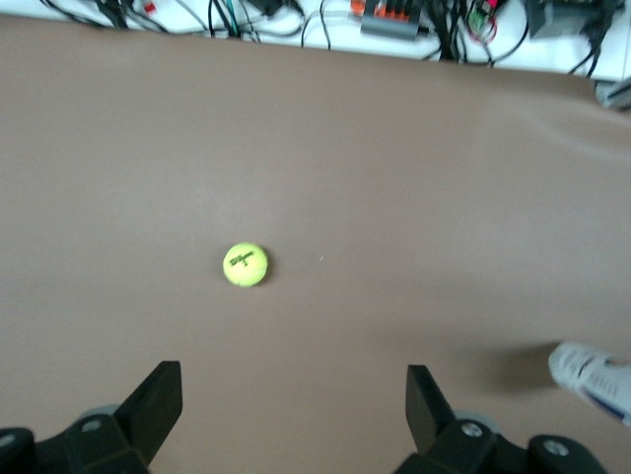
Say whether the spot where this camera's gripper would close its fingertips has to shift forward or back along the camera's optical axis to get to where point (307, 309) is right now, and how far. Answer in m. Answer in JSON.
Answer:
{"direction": "forward", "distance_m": 0.484}

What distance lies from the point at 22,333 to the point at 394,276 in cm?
65.8

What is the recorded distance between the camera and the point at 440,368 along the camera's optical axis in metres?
0.639

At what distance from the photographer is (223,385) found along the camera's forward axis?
652 mm

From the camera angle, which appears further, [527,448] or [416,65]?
[416,65]

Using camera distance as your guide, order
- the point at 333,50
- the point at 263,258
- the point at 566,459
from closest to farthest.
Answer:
1. the point at 566,459
2. the point at 263,258
3. the point at 333,50

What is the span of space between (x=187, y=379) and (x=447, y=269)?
1.577 feet

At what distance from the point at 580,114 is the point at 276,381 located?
2.238ft

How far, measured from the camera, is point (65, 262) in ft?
2.181

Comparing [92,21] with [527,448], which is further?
[92,21]

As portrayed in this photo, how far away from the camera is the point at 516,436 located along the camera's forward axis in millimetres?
633

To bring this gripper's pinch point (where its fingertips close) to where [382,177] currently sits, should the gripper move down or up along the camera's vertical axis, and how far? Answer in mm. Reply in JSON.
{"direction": "up", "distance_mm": 170}

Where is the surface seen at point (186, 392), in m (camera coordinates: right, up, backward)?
(-0.227, -0.260, -0.654)

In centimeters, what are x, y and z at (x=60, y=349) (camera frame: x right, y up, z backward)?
(-45.2, -18.9, -66.3)

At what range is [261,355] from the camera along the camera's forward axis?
2.134 feet

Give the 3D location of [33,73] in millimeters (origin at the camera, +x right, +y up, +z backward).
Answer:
(-506, 297, -671)

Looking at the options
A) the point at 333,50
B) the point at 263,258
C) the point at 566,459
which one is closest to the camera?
the point at 566,459

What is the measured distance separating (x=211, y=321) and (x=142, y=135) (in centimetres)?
34.4

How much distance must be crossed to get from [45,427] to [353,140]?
0.729 metres

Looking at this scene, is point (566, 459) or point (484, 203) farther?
point (484, 203)

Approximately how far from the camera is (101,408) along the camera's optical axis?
659 mm

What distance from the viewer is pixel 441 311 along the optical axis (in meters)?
0.640

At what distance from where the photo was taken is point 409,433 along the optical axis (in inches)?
25.17

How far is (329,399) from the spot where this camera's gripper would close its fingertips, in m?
0.524

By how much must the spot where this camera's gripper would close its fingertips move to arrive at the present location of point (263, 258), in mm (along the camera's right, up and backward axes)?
(-77, 35, -445)

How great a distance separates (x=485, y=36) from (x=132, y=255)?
2.310ft

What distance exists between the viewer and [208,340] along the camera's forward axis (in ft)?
2.146
